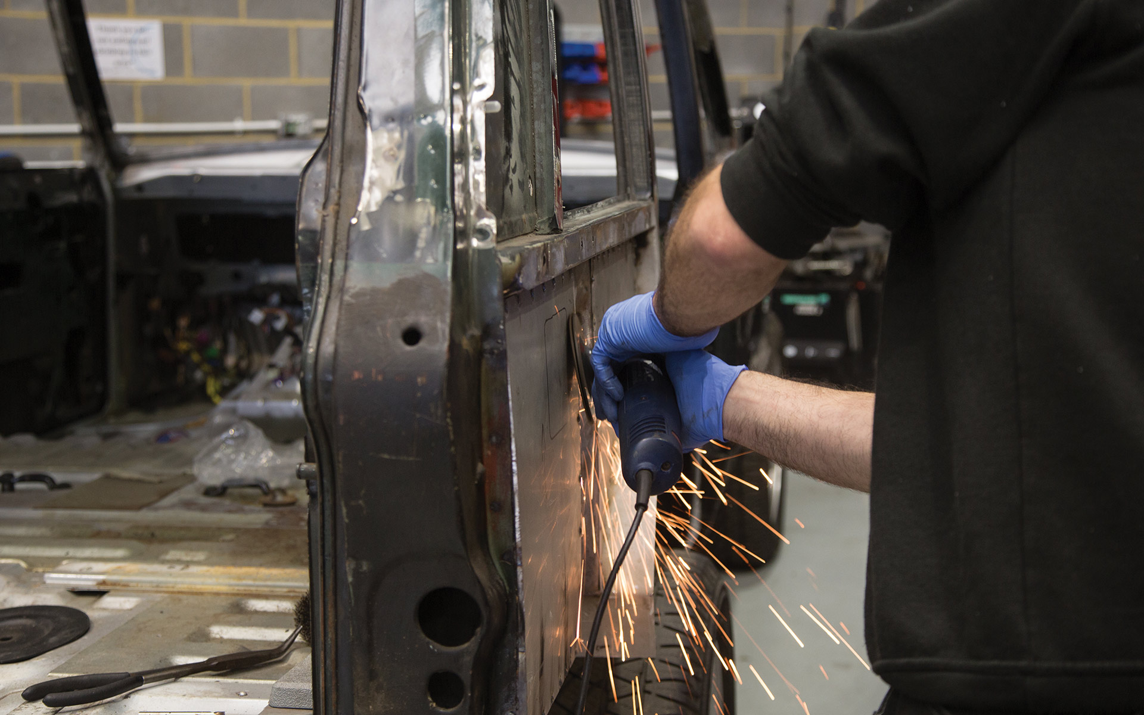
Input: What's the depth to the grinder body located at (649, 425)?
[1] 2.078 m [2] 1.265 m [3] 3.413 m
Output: 2
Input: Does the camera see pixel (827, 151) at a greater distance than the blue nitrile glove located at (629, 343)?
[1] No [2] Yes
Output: 1
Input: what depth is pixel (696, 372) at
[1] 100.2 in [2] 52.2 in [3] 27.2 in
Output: 2
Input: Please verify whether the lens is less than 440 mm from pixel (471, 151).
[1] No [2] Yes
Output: 1
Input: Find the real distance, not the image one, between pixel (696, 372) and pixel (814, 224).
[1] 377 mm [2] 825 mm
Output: 1
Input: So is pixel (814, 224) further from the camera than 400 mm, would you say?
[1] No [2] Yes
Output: 2
